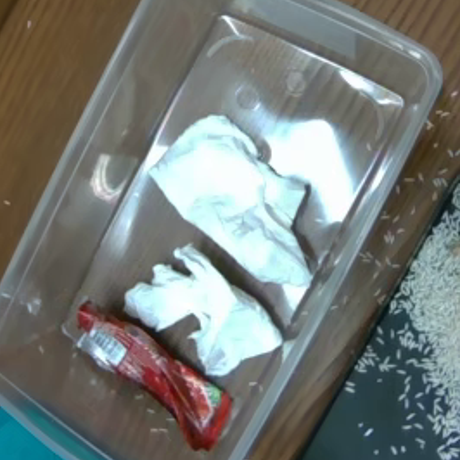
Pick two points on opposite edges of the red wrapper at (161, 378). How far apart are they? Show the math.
Actual size ~ 13.7 cm
Edge pixels: (81, 306), (220, 430)
Size in the image = sqrt((220 - 81)**2 + (430 - 306)**2) = 186 px
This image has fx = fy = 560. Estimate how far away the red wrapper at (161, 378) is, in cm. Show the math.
Depth = focal length * actual size / size in the image = 560 * 13.7 / 186 = 41.2 cm
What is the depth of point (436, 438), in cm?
37.7
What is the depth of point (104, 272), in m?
0.450
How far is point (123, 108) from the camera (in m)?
0.384
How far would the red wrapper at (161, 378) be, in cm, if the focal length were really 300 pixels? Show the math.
Depth = focal length * actual size / size in the image = 300 * 13.7 / 186 = 22.1 cm
